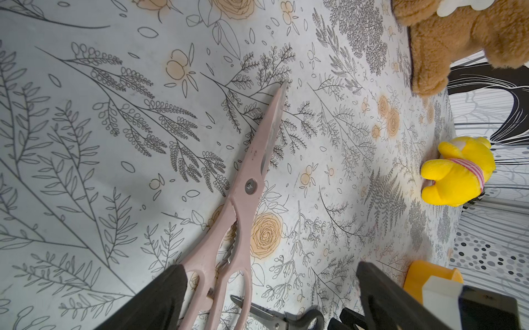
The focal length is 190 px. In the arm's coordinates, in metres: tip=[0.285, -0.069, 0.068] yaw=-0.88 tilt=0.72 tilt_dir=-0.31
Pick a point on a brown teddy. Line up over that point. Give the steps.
Brown teddy: pixel (449, 38)
Where the gripper would land: (224, 232)
Offset right in the image ≈ 0.316 m
Offset up in the image ≈ 0.200 m
Image right, in the arm's axes = (cos(yaw), sin(yaw)) = (cos(-0.88), sin(-0.88)) = (0.637, -0.771)
Image up, in the arm's axes = (-sin(yaw), cos(yaw)) = (0.771, 0.637)
Move = offset right × image right + offset up × image up = 0.316 × (0.637, -0.771) + 0.200 × (0.771, 0.637) = (0.355, -0.116) m
New position = tip + move = (0.285, -0.069) + (0.355, -0.116) = (0.640, -0.185) m
Length of the move = √(0.355² + (-0.116)²) = 0.373 m
Lined up already (within 0.02 m)? 0.373 ≥ 0.02, so no
